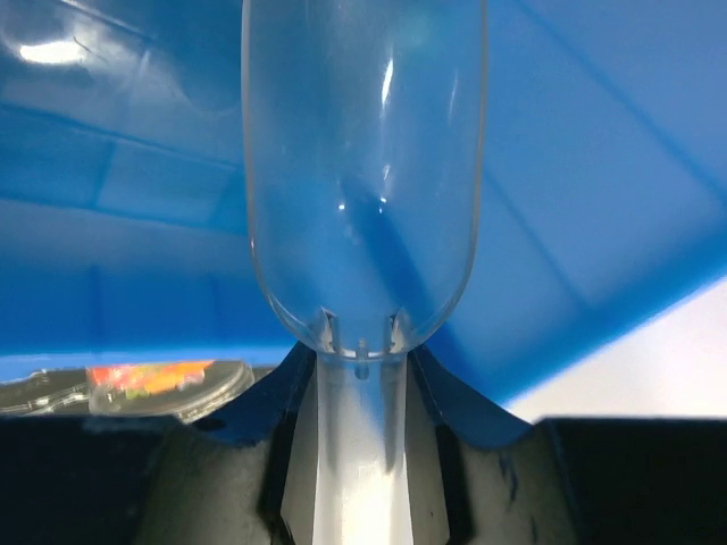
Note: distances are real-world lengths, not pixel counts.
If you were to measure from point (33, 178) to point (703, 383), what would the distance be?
63.9 centimetres

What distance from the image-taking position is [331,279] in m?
0.124

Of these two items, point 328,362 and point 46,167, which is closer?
point 328,362

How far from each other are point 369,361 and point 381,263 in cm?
2.8

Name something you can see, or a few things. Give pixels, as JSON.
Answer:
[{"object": "clear plastic scoop", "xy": [364, 170]}]

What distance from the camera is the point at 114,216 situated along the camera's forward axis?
0.624ft

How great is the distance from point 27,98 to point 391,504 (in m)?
0.173

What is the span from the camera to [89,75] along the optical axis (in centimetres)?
15.1

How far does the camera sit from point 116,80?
15.6 cm

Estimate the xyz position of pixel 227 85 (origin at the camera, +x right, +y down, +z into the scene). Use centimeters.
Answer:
(-5.6, -7.6, 17.5)

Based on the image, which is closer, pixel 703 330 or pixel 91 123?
pixel 91 123

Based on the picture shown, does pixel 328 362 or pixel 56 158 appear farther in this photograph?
pixel 56 158

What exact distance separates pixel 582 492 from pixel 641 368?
640 mm

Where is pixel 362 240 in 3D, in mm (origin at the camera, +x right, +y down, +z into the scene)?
(-1, -11, 126)

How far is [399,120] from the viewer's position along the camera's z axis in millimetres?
129

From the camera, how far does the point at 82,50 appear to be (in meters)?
0.145

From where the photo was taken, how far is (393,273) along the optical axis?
127 mm

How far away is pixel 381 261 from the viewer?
126 millimetres
